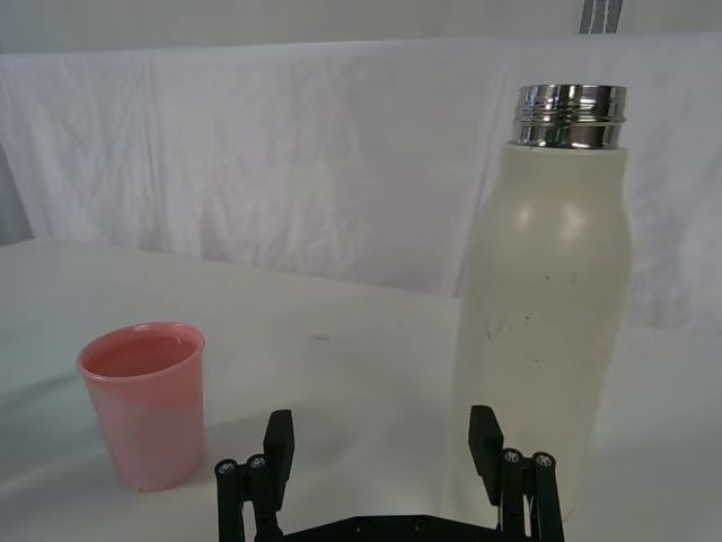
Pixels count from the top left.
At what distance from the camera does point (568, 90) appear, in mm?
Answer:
163 millimetres.
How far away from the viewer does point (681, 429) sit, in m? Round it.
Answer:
0.33 metres.
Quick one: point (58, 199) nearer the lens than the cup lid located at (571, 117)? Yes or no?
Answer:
No.
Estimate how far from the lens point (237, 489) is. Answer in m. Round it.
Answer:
0.14 metres.
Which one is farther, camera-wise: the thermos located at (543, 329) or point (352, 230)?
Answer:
Point (352, 230).
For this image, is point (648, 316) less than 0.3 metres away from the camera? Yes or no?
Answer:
No.
